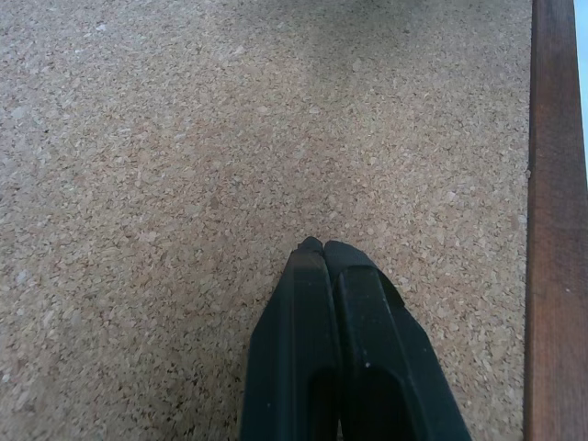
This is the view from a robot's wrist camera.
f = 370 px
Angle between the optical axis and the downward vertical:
30°
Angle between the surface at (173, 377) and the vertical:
90°
